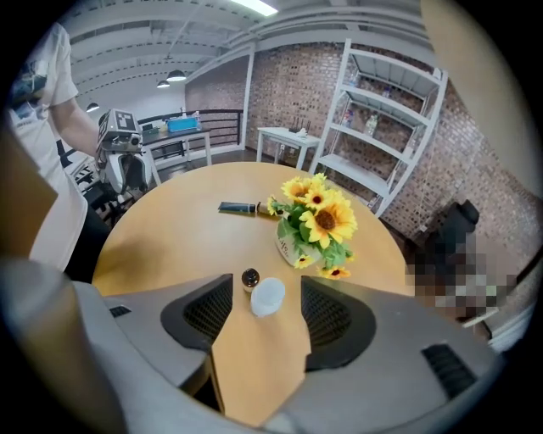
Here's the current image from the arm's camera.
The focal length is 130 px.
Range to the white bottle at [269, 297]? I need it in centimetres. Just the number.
11.8
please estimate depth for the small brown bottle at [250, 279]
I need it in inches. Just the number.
7.4
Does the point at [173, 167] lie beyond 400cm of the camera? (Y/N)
N.
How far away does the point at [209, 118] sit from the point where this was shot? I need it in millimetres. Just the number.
2279
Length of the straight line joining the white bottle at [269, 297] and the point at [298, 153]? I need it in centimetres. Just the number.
255.9
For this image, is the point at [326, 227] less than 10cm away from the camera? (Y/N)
N.
